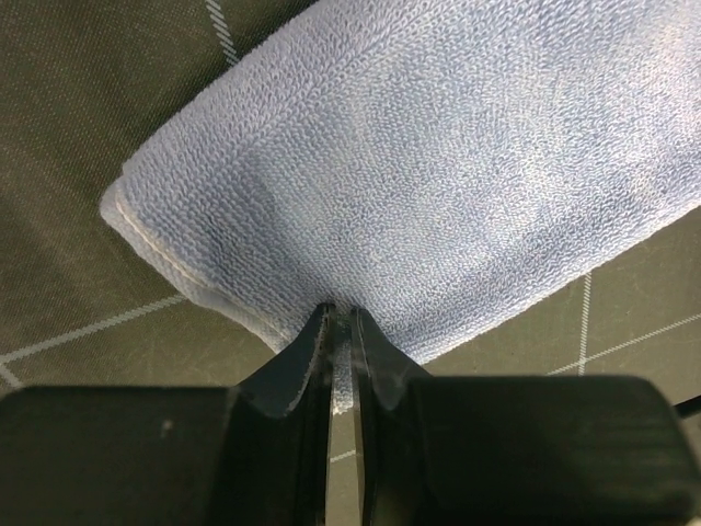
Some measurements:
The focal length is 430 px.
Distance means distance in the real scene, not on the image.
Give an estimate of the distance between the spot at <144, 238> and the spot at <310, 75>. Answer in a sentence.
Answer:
Going straight from the spot at <144, 238> to the spot at <310, 75> covers 60 mm.
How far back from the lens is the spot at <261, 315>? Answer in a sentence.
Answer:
The spot at <261, 315> sits 136 mm from the camera.
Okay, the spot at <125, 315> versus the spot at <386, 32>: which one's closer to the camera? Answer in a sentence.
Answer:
Of the spot at <125, 315> and the spot at <386, 32>, the camera is closer to the spot at <386, 32>.
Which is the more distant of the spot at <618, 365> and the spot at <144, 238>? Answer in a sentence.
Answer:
Of the two, the spot at <618, 365> and the spot at <144, 238>, the farther is the spot at <618, 365>.
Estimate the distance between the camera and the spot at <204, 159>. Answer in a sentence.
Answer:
The camera is separated from the spot at <204, 159> by 109 mm.
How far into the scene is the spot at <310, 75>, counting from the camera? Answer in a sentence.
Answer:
The spot at <310, 75> is at a depth of 106 mm.
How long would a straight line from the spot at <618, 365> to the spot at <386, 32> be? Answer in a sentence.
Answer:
The estimated distance from the spot at <386, 32> to the spot at <618, 365> is 203 mm.
